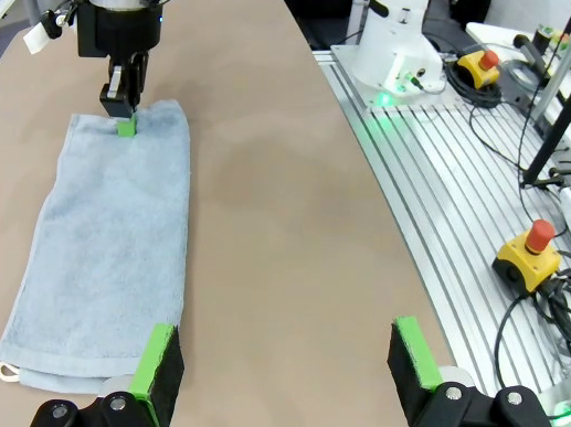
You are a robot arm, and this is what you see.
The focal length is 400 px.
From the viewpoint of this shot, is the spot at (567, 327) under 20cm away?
No

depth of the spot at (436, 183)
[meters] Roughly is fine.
0.66m

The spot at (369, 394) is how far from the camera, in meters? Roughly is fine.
0.31m

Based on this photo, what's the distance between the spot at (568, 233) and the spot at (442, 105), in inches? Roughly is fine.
15in

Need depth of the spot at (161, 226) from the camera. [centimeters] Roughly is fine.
40cm

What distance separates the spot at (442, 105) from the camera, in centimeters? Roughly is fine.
79cm

